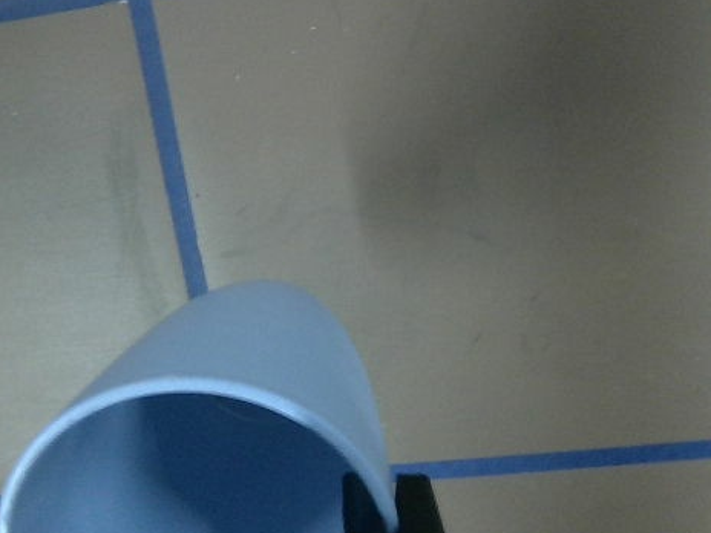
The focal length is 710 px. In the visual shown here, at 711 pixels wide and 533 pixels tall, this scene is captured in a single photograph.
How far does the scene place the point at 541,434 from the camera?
1.108 ft

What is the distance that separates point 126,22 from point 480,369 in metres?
0.218

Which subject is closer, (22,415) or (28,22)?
(28,22)

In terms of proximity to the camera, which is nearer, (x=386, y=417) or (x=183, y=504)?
(x=183, y=504)

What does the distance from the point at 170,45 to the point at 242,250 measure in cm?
9.3

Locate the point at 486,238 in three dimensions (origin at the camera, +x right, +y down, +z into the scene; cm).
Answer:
(5.7, -1.2, 31.3)

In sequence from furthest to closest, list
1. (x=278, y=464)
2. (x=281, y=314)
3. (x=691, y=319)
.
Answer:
(x=691, y=319) > (x=278, y=464) > (x=281, y=314)

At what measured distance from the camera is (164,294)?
12.96 inches

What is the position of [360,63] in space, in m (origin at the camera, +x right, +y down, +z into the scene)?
(0.002, -0.084, 0.295)

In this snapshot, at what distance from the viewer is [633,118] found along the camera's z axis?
0.968 ft

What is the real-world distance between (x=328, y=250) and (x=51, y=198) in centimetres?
12.8

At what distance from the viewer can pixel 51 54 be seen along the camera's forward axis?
30.1 centimetres

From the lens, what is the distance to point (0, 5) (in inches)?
11.69

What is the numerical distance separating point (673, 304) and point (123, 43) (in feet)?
0.861

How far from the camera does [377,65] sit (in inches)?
11.61

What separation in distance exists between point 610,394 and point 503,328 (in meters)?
0.059

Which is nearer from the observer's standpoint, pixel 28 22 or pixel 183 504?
pixel 183 504

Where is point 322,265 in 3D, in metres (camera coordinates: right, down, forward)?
(-0.015, 0.000, 0.321)

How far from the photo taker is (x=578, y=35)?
0.288 metres

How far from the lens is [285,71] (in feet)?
0.977

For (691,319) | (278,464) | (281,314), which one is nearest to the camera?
(281,314)

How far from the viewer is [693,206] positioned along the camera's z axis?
0.304 m

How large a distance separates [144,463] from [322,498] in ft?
0.161
